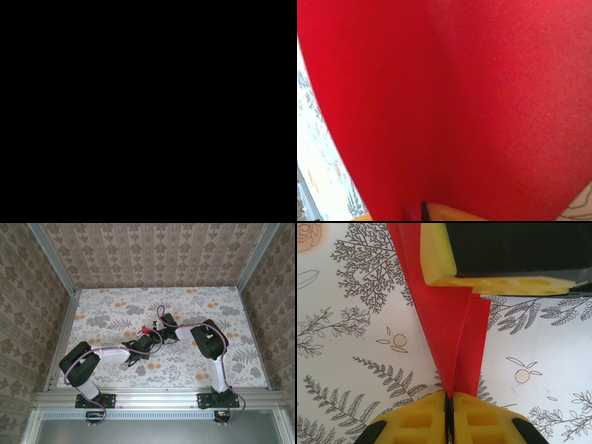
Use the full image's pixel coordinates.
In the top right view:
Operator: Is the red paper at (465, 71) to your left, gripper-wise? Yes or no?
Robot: no
